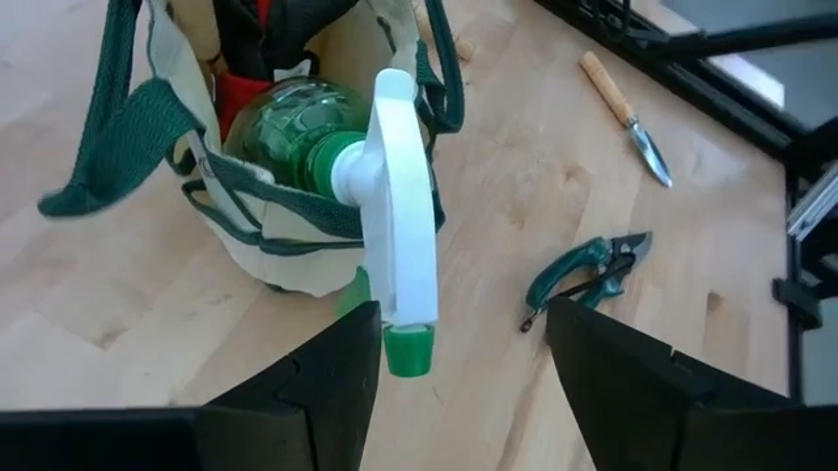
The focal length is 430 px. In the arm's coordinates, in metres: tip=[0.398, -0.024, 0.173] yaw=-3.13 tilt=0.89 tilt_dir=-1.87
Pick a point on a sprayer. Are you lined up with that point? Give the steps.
Sprayer: pixel (381, 196)
Spot straight below the gripper: (338, 399)
Error right in the image ≈ -0.021 m (measured in the arm's xy plane; from this camera angle, the point appears right of the landing spot)
Error up in the image ≈ 0.036 m
Image right, in the arm's axes = (cos(yaw), sin(yaw)) = (cos(-3.13), sin(-3.13)) = (-1.000, -0.012)
Image up, in the arm's axes = (-sin(yaw), cos(yaw)) = (0.012, -1.000)
Move = error right * image right + error up * image up = -0.021 * (-1.000, -0.012) + 0.036 * (0.012, -1.000) = (0.021, -0.036) m
Target = tip + move = (0.398, -0.024) + (0.021, -0.036) = (0.419, -0.060) m
Length of the move = sqrt(0.021^2 + (-0.036)^2) = 0.042 m
Lined up (within 0.02 m)? 0.042 >= 0.02, so no
